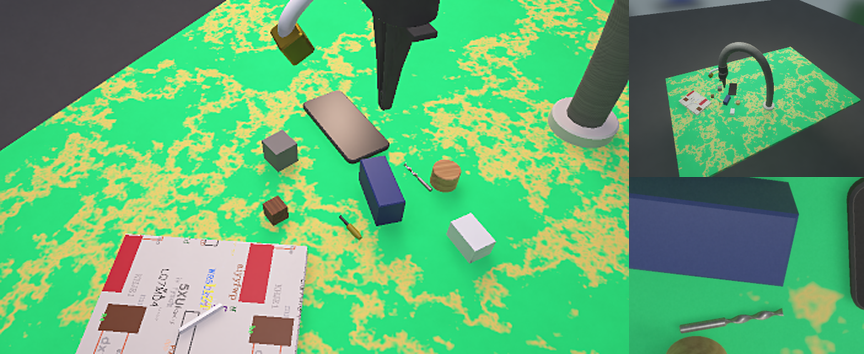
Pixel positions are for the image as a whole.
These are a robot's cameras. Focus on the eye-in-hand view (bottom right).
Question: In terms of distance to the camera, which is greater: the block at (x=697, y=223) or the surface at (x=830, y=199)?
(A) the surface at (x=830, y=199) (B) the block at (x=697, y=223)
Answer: (A)

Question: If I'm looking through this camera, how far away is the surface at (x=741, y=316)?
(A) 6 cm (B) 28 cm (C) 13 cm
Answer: (B)

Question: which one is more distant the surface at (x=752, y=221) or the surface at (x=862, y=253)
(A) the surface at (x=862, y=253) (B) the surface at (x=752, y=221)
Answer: (A)

